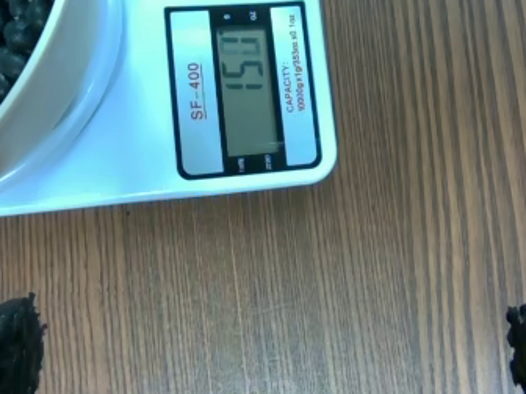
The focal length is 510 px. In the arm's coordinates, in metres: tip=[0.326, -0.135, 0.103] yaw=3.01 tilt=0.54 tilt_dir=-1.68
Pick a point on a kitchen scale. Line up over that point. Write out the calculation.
Kitchen scale: pixel (199, 118)
Going straight down, the gripper lands at: (291, 253)
Error right in the image ≈ -0.035 m
Error up in the image ≈ 0.054 m
Image right, in the arm's axes = (cos(yaw), sin(yaw)) = (cos(3.01), sin(3.01)) = (-0.991, 0.131)
Image up, in the arm's axes = (-sin(yaw), cos(yaw)) = (-0.131, -0.991)
Move = error right × image right + error up × image up = -0.035 × (-0.991, 0.131) + 0.054 × (-0.131, -0.991) = (0.028, -0.058) m
Target = tip + move = (0.326, -0.135) + (0.028, -0.058) = (0.354, -0.193) m
Distance to move = √(0.028² + (-0.058)²) = 0.064 m
Lined up to begin with (within 0.02 m)? 0.064 ≥ 0.02, so no
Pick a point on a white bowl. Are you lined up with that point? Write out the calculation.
White bowl: pixel (14, 130)
Going straight down, the gripper lands at: (291, 253)
Error right in the image ≈ -0.067 m
Error up in the image ≈ 0.040 m
Image right, in the arm's axes = (cos(yaw), sin(yaw)) = (cos(3.01), sin(3.01)) = (-0.991, 0.131)
Image up, in the arm's axes = (-sin(yaw), cos(yaw)) = (-0.131, -0.991)
Move = error right × image right + error up × image up = -0.067 × (-0.991, 0.131) + 0.040 × (-0.131, -0.991) = (0.061, -0.048) m
Target = tip + move = (0.326, -0.135) + (0.061, -0.048) = (0.387, -0.183) m
Distance to move = √(0.061² + (-0.048)²) = 0.078 m
Lined up (within 0.02 m)? 0.078 ≥ 0.02, so no
